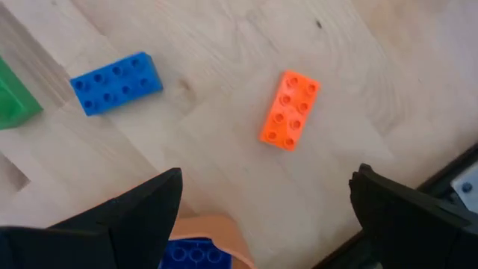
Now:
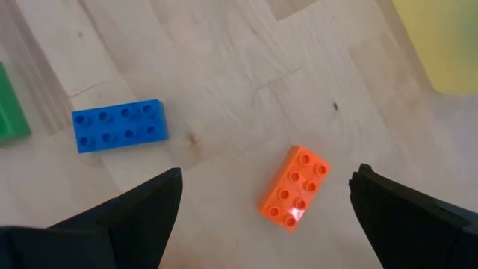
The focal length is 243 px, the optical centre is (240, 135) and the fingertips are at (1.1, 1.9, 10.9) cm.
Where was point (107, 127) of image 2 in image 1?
[105, 87]
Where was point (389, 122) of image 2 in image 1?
[377, 31]
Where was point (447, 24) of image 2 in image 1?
out of view
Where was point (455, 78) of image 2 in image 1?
out of view
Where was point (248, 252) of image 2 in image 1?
[256, 176]
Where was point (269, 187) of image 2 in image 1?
[264, 114]
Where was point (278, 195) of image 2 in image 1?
[273, 120]
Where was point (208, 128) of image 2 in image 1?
[197, 71]
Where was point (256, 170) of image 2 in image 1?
[251, 102]
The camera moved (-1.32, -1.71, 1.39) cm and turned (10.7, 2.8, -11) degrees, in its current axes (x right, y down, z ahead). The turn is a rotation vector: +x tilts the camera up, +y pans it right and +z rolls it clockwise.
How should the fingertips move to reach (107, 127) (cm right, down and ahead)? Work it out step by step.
Same point in image 1: (105, 87)
Lens distortion: small
With the camera's turn undone = (105, 87) rotated by (-10.7, -2.8, 11) degrees = (101, 106)
Disparity in y = 106 − 127 = -21 px
Pixels from centre = 106 − 135 = -29 px
Depth = (focal length × move down − pixels from centre × move ahead) ÷ disparity = (243 × (-1.71) − (-29) × 1.39) ÷ (-21) = (-415.53 − (-40.31)) ÷ (-21) = -375.22 ÷ (-21) = 17.9 cm
Right of the camera = (x − centre x) × depth ÷ focal length = (107 − 240) × 17.9 ÷ 243 = -9.8 cm
Down from the camera = (y − centre y) × depth ÷ focal length = (127 − 135) × 17.9 ÷ 243 = -0.6 cm
From the fingertips = (right, down, depth) − fingertips = (-9.8, -0.6, 17.9) − (1.1, 1.9, 10.9) = (-10.9, -2.5, 7.0) cm
Between the fingers? no
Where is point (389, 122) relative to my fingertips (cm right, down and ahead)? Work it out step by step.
Same point in image 1: (377, 31)
Lens distortion: small
With the camera's turn undone = (377, 31) rotated by (-10.7, -2.8, 11) degrees = (367, 107)
Disparity in x = 367 − 389 = -22 px
Pixels from centre = 367 − 240 = 127 px
Depth = (focal length × move right − pixels from centre × move ahead) ÷ disparity = (243 × (-1.32) − 127 × 1.39) ÷ (-22) = (-320.76 − 176.53) ÷ (-22) = -497.29 ÷ (-22) = 22.6 cm
Right of the camera = (x − centre x) × depth ÷ focal length = (389 − 240) × 22.6 ÷ 243 = 13.9 cm
Down from the camera = (y − centre y) × depth ÷ focal length = (122 − 135) × 22.6 ÷ 243 = -1.2 cm
From the fingertips = (right, down, depth) − fingertips = (13.9, -1.2, 22.6) − (1.1, 1.9, 10.9) = (12.8, -3.1, 11.7) cm
Between the fingers? no
